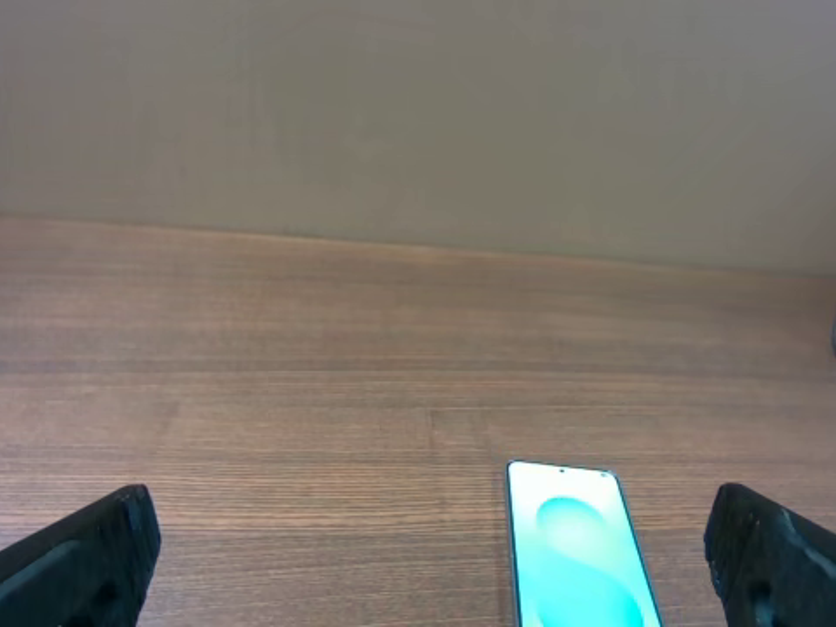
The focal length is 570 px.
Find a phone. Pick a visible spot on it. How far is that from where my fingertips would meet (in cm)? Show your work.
Where the fingertips would meet: pixel (430, 514), depth ≈ 9.5 cm
Phone: pixel (580, 575), depth ≈ 28.6 cm
Ahead = object depth − fingertip depth = 28.6 − 9.5 = 19.1 cm
Right of the fingertips ≈ 7.4 cm
Down from the fingertips ≈ 9.9 cm
Straight-line distance = √(ahead² + right² + down²) = √(19.1² + 7.4² + 9.9²) = 22.8 cm
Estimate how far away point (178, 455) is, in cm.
32.4
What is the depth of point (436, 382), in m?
0.42
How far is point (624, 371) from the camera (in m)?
0.46
